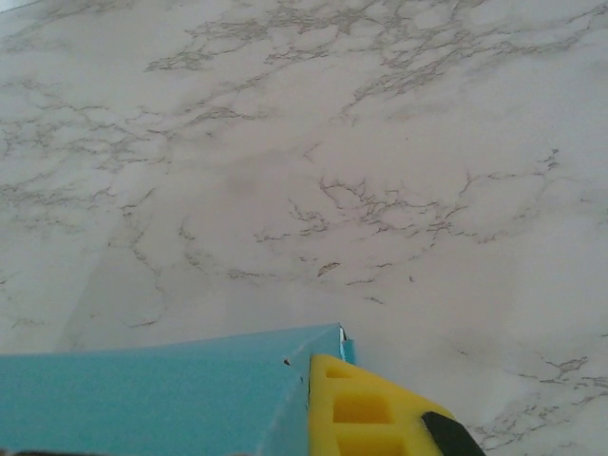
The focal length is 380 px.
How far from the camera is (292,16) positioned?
333 millimetres

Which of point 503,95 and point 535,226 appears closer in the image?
point 535,226

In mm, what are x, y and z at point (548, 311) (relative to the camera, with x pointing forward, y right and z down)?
(192, 127, 41)

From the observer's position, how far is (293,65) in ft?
1.004

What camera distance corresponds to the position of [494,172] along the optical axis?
23.0 cm

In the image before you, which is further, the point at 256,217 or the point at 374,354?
the point at 256,217

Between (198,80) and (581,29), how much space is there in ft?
0.966

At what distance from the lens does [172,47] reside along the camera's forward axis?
1.141 ft

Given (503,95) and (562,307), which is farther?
(503,95)

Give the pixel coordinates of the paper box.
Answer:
(142,398)

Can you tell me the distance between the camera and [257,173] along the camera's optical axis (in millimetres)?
266

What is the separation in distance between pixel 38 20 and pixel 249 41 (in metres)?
0.273

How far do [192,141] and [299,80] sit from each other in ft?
0.321

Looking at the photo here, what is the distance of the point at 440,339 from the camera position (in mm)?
196

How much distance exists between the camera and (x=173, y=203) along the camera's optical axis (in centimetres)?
27.0

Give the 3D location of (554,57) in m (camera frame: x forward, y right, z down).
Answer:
(0.259, 0.175, -0.121)

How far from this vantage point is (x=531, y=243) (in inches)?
8.18

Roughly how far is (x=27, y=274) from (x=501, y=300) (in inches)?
12.38
